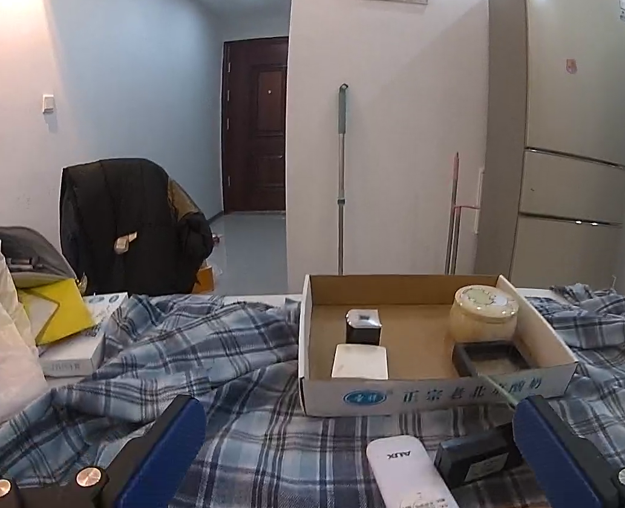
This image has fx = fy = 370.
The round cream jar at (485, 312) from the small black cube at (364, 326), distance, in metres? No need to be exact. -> Best guess: 0.12 metres.
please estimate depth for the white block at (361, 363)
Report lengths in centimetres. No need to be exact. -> It's about 30 centimetres away.
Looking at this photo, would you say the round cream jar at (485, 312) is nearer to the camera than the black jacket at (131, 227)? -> yes
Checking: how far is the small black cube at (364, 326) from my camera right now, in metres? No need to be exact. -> I'd say 0.33 metres.
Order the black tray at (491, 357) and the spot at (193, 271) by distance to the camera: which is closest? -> The black tray at (491, 357).
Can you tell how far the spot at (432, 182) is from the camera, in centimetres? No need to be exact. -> 168 centimetres from the camera.
